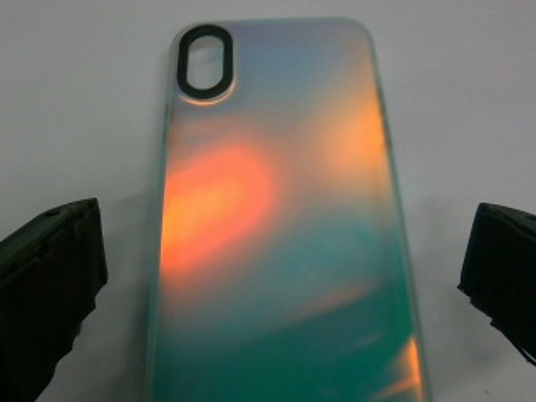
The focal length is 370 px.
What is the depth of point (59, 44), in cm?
14.6
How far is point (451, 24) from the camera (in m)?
0.15
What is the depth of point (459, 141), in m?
0.13
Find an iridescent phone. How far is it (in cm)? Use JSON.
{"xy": [285, 322], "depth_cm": 10.9}
